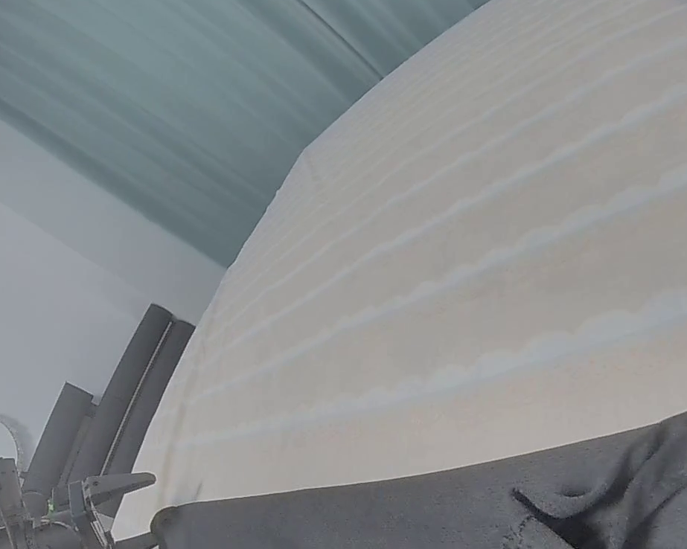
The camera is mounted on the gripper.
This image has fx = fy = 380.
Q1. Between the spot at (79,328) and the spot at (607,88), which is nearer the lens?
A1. the spot at (607,88)

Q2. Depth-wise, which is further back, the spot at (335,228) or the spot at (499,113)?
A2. the spot at (335,228)

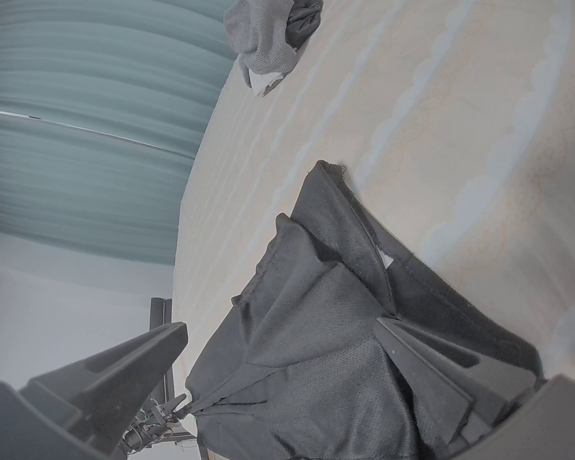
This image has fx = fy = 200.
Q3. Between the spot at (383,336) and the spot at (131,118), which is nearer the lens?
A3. the spot at (383,336)

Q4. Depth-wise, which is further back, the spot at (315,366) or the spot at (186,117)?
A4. the spot at (186,117)

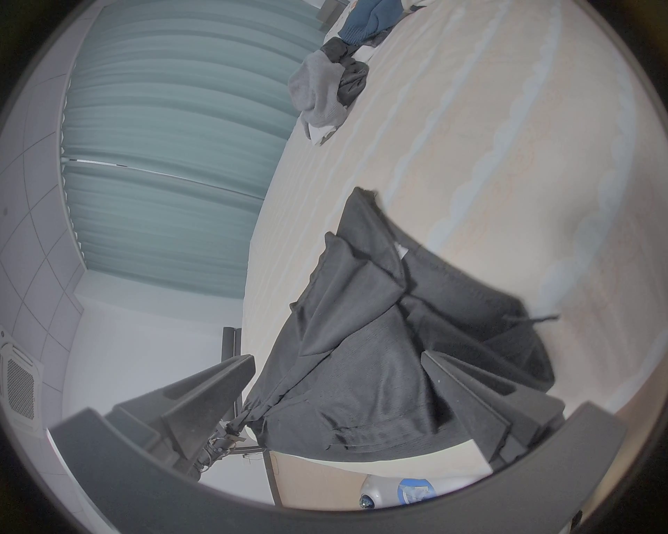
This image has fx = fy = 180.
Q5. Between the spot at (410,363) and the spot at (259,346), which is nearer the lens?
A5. the spot at (410,363)

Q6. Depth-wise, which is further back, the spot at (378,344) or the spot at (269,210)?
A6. the spot at (269,210)

